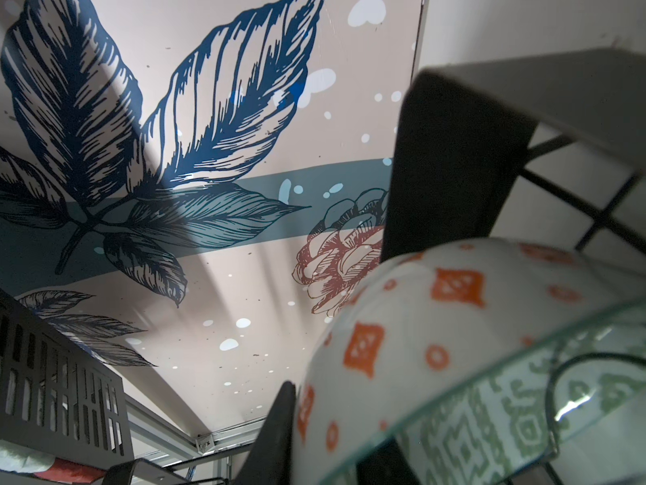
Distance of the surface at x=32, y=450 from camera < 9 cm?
no
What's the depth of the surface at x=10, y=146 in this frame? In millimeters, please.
214 mm
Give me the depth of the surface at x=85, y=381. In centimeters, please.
29.3 cm
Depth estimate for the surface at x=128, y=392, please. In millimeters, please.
485 mm
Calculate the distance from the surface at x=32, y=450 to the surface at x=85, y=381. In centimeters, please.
10.5 cm
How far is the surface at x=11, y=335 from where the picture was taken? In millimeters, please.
226 mm
